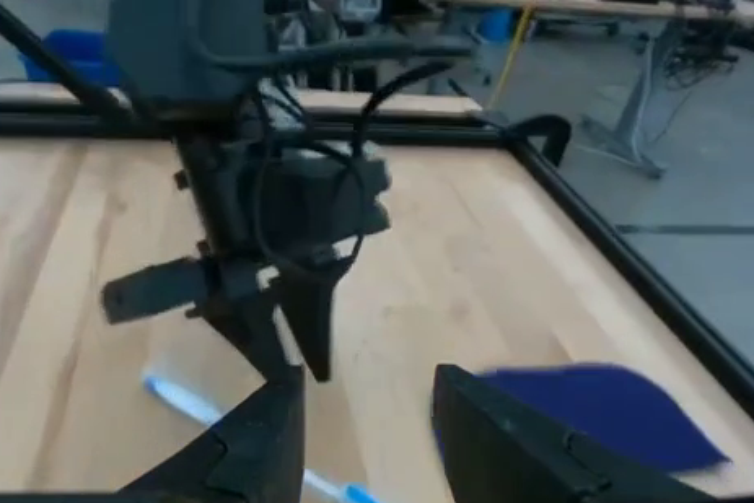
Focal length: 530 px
the toothbrush at <349, 495> distance from lens: 31 centimetres
EE-frame vertical error the toothbrush at <349, 495>: down 16 centimetres
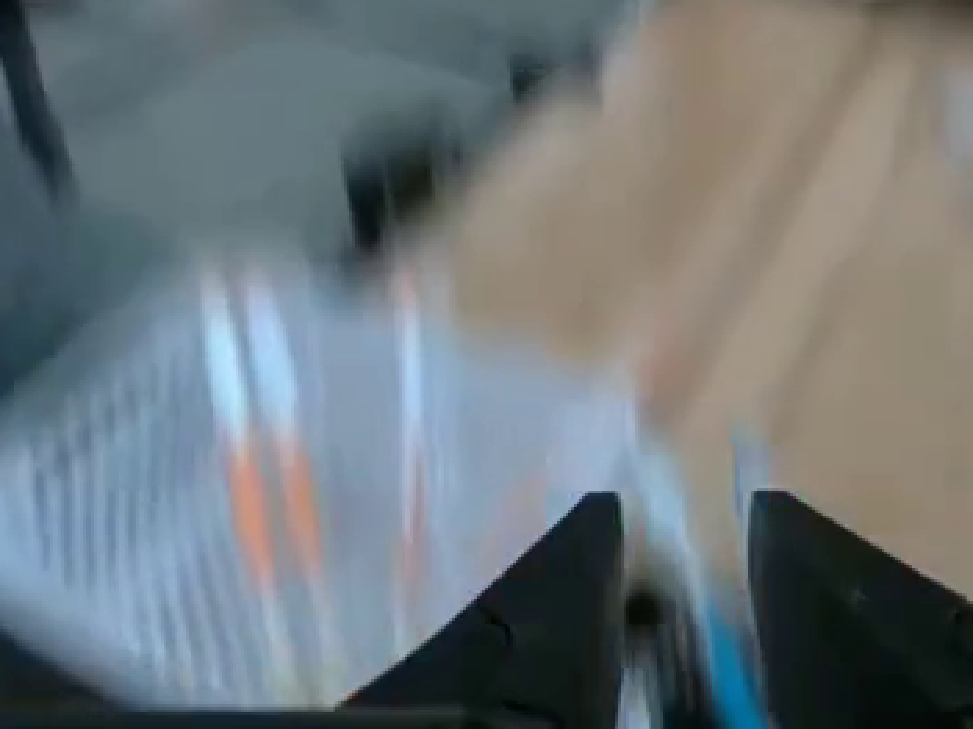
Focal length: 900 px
the white perforated plastic basket at <95, 552> distance from lens: 34 centimetres
EE-frame vertical error the white perforated plastic basket at <95, 552>: down 13 centimetres
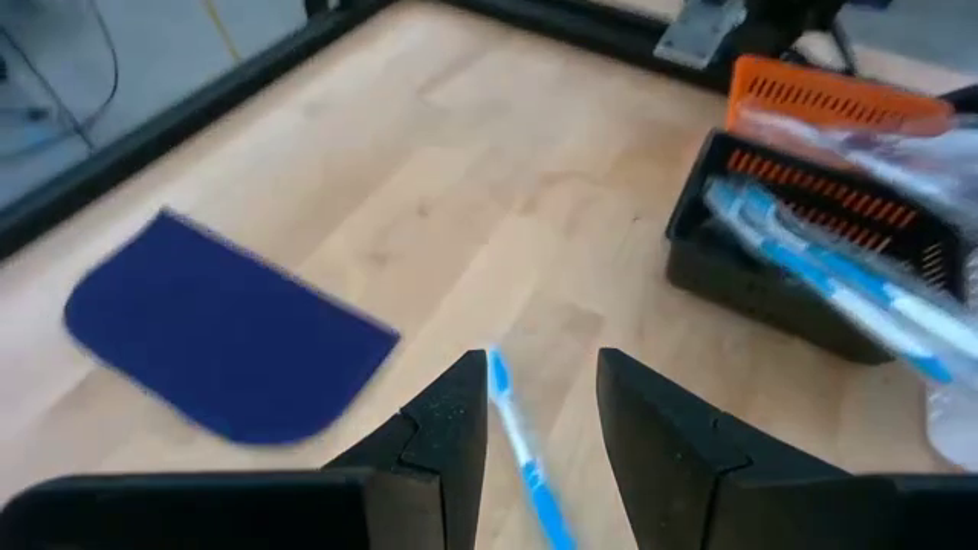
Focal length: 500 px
the black basket at <833, 197> distance from lens: 32 centimetres
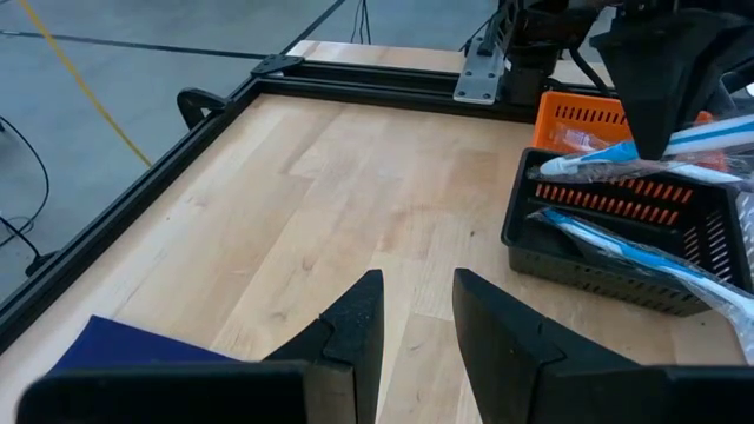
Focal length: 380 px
the black basket at <668, 212> distance from lens: 32 centimetres
